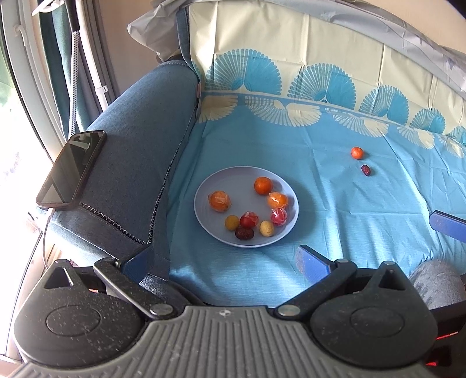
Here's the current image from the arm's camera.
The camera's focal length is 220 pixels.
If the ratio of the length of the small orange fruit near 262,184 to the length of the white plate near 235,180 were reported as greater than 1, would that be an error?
Yes
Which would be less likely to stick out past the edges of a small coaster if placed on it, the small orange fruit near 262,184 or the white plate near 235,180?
The small orange fruit
